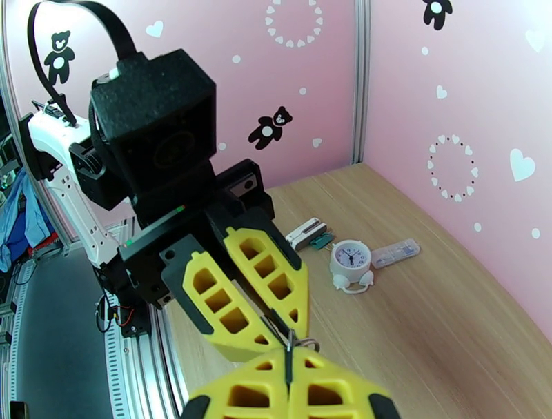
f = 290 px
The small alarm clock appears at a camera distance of 60.3 cm.
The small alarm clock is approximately 8.1 cm in width.
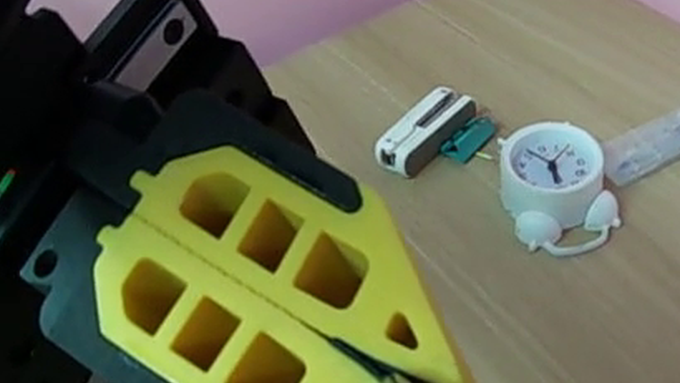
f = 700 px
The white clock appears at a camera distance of 53.1 cm.
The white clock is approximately 8.4 cm in width.
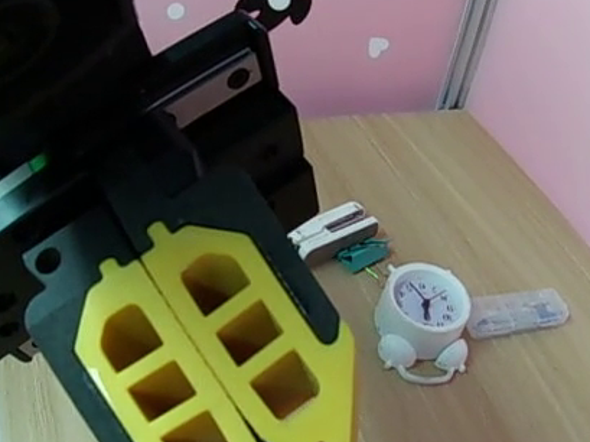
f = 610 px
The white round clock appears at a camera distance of 56.7 cm.
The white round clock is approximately 8.3 cm in width.
